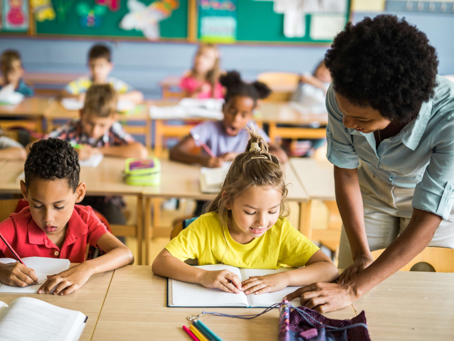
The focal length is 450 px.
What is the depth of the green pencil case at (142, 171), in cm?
212.7
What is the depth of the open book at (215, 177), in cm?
217.8
